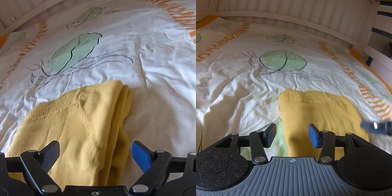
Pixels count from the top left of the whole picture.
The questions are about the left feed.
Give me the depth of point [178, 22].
14.5 in.
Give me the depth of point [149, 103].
8.3 in.
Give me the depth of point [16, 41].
39.0 in.
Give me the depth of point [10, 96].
17.8 in.
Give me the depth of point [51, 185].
2.2 in.
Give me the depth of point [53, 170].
6.4 in.
